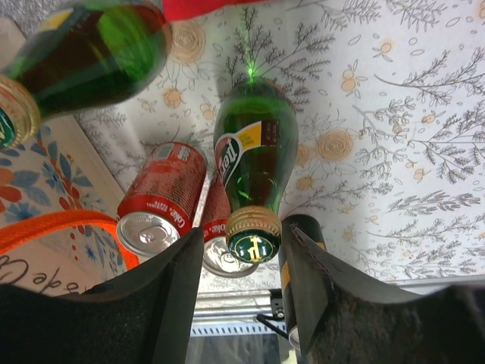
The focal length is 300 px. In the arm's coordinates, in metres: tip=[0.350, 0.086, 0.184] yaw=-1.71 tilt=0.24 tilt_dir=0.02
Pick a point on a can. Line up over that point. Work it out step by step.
Can: pixel (157, 208)
Spot straight below the gripper: (243, 222)
Offset right in the image: about -0.074 m
Offset up in the image: about -0.052 m, after correcting for the viewing angle (in raw pixels, the point is above the landing spot)
Image right, in the arm's axes = (cos(yaw), sin(yaw)) = (cos(-1.71), sin(-1.71)) = (-0.139, -0.990)
Image up, in the arm's axes = (-sin(yaw), cos(yaw)) = (0.990, -0.139)
Move = offset right * image right + offset up * image up = -0.074 * (-0.139, -0.990) + (-0.052) * (0.990, -0.139) = (-0.041, 0.080) m
Goal = tip + move = (0.350, 0.086) + (-0.041, 0.080) = (0.309, 0.166) m
Length of the move = sqrt((-0.041)^2 + 0.080^2) = 0.090 m
Lined up before moving (within 0.02 m)? 0.090 >= 0.02, so no
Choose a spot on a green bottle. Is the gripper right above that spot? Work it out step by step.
Green bottle: pixel (256, 129)
Spot straight below the gripper: (243, 222)
Offset right in the image: about 0.005 m
Offset up in the image: about 0.016 m
Image right, in the arm's axes = (cos(yaw), sin(yaw)) = (cos(-1.71), sin(-1.71)) = (-0.139, -0.990)
Image up, in the arm's axes = (-sin(yaw), cos(yaw)) = (0.990, -0.139)
Move = offset right * image right + offset up * image up = 0.005 * (-0.139, -0.990) + 0.016 * (0.990, -0.139) = (0.015, -0.007) m
Goal = tip + move = (0.350, 0.086) + (0.015, -0.007) = (0.365, 0.079) m
Length of the move = sqrt(0.015^2 + (-0.007)^2) = 0.017 m
Lined up (within 0.02 m)? 0.017 < 0.02, so yes
